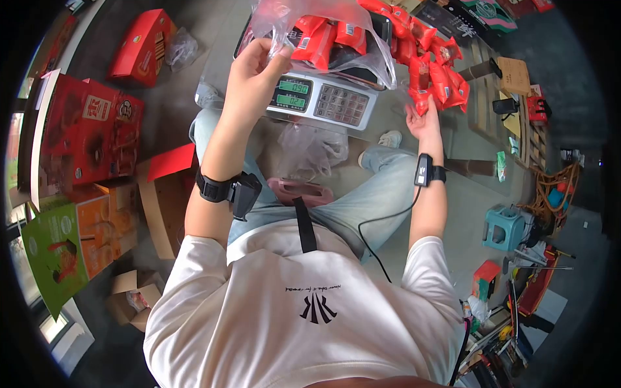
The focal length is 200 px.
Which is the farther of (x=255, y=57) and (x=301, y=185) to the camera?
(x=301, y=185)

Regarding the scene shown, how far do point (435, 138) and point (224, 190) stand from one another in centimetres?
46.2

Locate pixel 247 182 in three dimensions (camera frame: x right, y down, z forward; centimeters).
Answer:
(-8.7, -1.6, 26.6)

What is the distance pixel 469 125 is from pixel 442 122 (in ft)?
0.835

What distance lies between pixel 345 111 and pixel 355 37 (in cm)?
18.2

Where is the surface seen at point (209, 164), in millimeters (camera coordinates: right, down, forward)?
(-136, -39, 243)

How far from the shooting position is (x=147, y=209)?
0.618m

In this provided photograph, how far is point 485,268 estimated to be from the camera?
129.9cm

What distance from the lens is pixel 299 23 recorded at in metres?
0.283

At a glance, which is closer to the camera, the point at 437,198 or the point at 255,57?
the point at 255,57

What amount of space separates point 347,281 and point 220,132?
0.947ft

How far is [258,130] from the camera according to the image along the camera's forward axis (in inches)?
33.71

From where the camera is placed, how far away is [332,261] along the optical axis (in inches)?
13.85

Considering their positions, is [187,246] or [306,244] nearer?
[187,246]

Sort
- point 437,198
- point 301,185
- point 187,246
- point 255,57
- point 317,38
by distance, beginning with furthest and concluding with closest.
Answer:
1. point 301,185
2. point 437,198
3. point 317,38
4. point 187,246
5. point 255,57

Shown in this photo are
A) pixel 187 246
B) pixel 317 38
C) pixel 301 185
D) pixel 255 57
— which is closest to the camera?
pixel 255 57

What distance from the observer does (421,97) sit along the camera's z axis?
0.463 meters

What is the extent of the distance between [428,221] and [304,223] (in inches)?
10.76

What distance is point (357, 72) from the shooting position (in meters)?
0.358

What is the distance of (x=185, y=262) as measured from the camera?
0.240 m

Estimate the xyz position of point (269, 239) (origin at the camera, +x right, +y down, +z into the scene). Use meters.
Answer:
(-0.086, 0.095, 0.407)

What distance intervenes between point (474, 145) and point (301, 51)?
1.307 meters

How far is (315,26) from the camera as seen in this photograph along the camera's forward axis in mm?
293
